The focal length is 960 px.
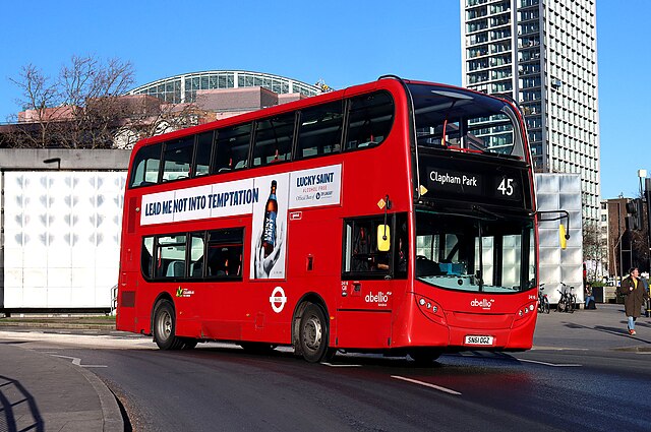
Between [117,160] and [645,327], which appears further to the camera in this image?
[117,160]

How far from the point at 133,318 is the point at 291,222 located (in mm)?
6654

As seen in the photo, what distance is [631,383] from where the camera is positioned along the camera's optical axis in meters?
13.4

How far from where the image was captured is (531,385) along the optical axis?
42.7 feet

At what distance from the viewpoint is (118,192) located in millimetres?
45344

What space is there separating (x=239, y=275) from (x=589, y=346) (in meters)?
10.4

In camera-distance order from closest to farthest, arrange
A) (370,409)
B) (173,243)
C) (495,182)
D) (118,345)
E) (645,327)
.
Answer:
1. (370,409)
2. (495,182)
3. (173,243)
4. (118,345)
5. (645,327)

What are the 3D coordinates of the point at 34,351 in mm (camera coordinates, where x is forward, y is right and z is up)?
(20000, -6048, -2808)

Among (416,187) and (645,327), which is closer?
(416,187)

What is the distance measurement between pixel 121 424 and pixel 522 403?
4619 millimetres

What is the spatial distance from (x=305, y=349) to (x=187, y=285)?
460cm

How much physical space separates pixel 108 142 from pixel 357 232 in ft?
205

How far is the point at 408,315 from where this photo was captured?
1477cm

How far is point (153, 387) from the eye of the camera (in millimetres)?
13266

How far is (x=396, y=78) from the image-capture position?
15.8 meters

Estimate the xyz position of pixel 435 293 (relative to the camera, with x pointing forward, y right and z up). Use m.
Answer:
(15.04, 1.72, -1.21)

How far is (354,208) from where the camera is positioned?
53.2 ft

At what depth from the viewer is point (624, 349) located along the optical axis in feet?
76.8

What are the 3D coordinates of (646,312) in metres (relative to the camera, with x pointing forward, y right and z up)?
(43.31, 14.42, -4.34)

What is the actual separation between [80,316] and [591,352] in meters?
28.8

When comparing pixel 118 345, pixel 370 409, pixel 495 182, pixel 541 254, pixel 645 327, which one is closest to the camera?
pixel 370 409

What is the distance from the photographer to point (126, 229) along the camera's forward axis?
23391mm
